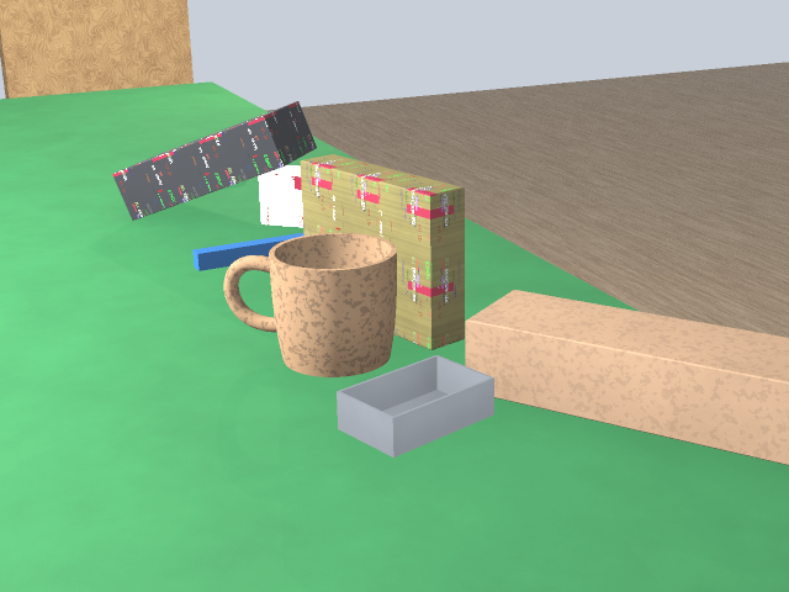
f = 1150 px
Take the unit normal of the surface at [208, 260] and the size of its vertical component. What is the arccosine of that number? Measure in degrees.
90°

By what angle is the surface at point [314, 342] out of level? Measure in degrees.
84°

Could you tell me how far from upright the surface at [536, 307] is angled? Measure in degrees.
90°

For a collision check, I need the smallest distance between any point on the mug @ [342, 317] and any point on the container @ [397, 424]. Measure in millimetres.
47mm

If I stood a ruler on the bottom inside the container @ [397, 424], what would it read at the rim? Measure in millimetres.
22mm

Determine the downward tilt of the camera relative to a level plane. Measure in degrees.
19°

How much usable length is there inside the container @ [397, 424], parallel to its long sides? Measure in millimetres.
74mm

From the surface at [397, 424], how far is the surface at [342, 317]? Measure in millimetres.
111mm

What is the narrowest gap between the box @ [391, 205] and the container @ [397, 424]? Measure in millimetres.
64mm

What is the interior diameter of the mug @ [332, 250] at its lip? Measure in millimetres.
74mm

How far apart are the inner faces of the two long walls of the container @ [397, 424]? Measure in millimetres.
45mm

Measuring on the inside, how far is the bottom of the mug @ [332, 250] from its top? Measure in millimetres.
66mm

